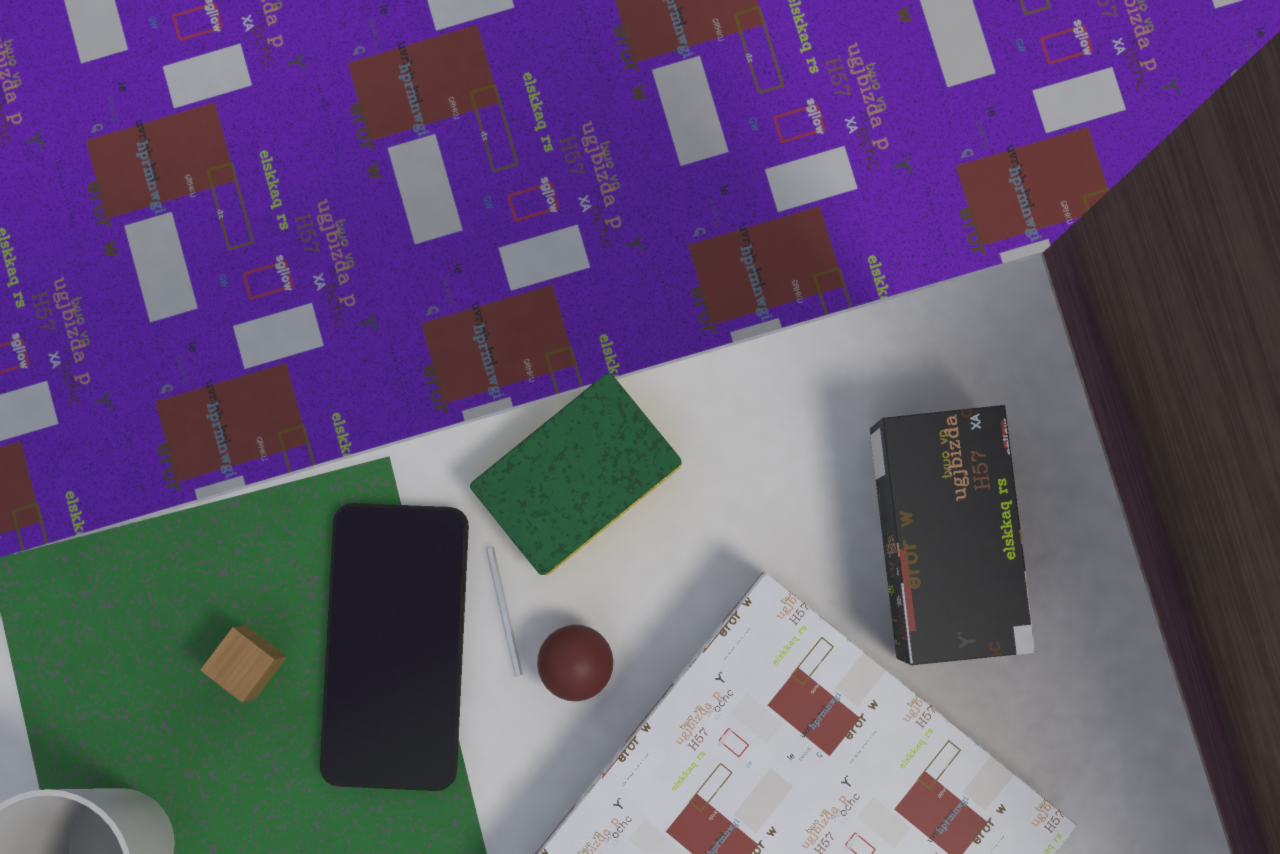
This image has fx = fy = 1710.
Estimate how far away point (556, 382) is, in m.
1.724
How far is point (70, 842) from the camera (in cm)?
97.9
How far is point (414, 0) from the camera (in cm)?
176.2
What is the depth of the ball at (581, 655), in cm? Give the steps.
True size ≈ 4.1 cm
Opposite edges: (548, 689), (601, 636)
Size in the image = √((601 - 548)² + (689 - 636)²) = 75 px
Depth = focal length · true size / size in the image = 1710 · 4.1 / 75 = 93.5 cm
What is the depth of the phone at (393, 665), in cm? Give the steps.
True size ≈ 16.1 cm
Opposite edges: (387, 788), (401, 505)
Size in the image = √((401 - 387)² + (788 - 505)²) = 283 px
Depth = focal length · true size / size in the image = 1710 · 16.1 / 283 = 97.3 cm
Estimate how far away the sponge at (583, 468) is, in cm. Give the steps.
True size ≈ 10.3 cm
Opposite edges: (505, 532), (647, 417)
Size in the image = √((647 - 505)² + (532 - 417)²) = 183 px
Depth = focal length · true size / size in the image = 1710 · 10.3 / 183 = 96.2 cm
